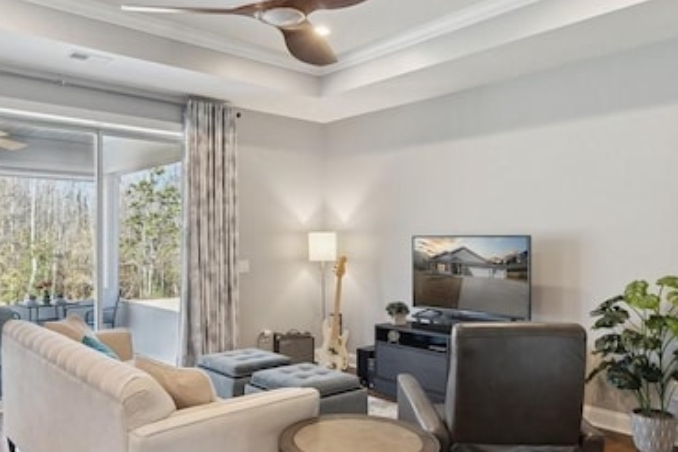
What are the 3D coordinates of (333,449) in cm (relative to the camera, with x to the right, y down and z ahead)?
(-2, 82, 201)

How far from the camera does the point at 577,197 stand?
180 inches

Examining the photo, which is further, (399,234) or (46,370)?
(399,234)

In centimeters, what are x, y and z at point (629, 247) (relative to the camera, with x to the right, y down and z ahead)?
(206, 18, 430)

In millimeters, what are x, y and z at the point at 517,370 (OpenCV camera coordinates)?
(707, 586, 2297)

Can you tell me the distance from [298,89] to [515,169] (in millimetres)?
2006

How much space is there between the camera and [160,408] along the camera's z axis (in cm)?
198

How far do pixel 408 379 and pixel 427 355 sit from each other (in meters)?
2.07

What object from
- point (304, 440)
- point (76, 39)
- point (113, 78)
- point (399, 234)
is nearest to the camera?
point (304, 440)

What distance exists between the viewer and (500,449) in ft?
7.64

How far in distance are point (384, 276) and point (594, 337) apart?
6.93 feet

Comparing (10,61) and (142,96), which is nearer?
(10,61)

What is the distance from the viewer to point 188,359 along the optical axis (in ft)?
16.5

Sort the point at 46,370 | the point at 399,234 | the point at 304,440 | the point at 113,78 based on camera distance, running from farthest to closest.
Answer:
1. the point at 399,234
2. the point at 113,78
3. the point at 46,370
4. the point at 304,440

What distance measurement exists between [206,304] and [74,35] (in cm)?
250

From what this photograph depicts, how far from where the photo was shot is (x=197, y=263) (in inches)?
204

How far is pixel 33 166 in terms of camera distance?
4.60 m

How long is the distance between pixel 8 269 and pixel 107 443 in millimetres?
3042

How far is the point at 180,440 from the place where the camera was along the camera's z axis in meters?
1.95

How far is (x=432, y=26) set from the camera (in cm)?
446

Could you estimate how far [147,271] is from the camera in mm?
5240

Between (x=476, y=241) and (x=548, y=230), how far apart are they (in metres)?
0.55

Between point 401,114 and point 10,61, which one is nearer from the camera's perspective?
point 10,61
